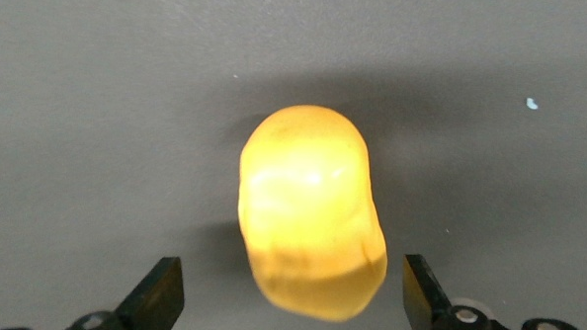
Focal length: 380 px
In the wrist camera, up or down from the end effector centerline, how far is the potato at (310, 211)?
Approximately 37 millimetres up.
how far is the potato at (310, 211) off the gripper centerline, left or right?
It comes to 8 millimetres right.
